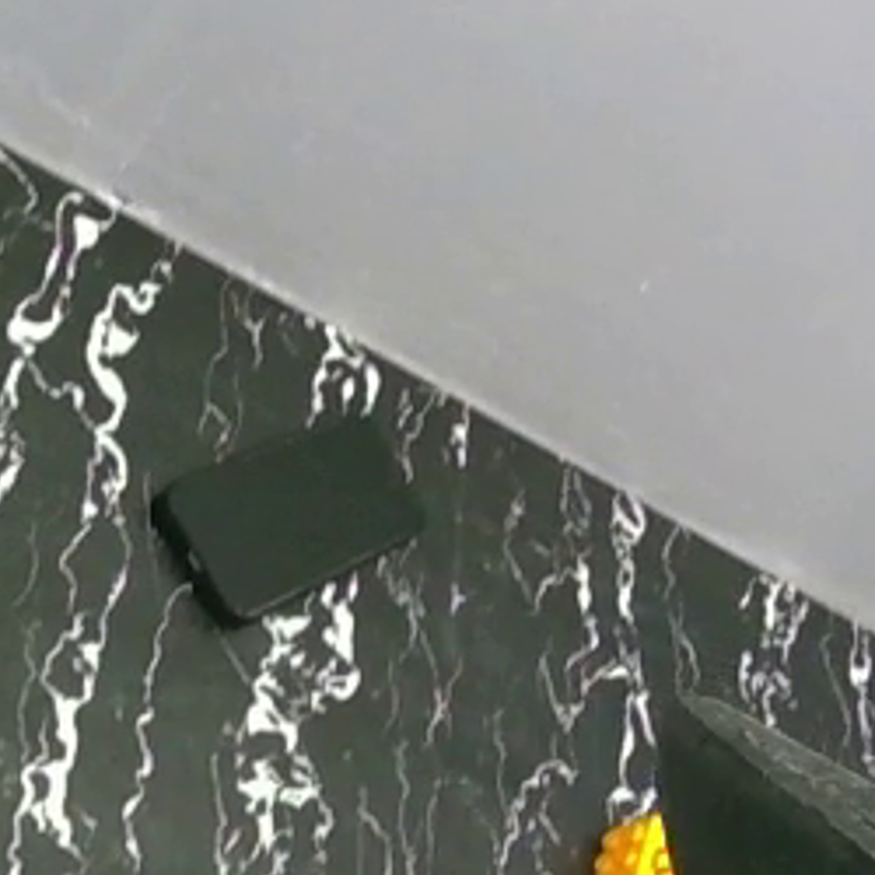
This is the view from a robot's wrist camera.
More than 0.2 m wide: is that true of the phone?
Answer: No
